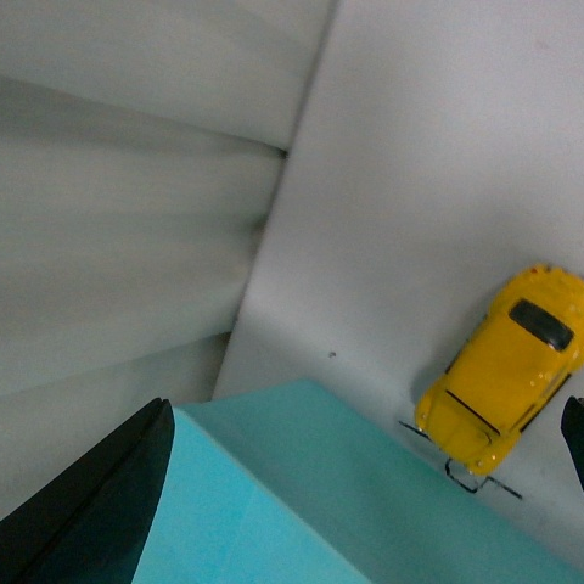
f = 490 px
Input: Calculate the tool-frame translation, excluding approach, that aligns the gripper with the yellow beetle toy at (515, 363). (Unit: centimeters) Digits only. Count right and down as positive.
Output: [+7.4, +5.4]
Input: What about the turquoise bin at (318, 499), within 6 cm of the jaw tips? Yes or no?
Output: no
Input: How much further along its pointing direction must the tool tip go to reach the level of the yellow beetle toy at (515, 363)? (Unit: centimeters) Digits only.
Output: 8.4
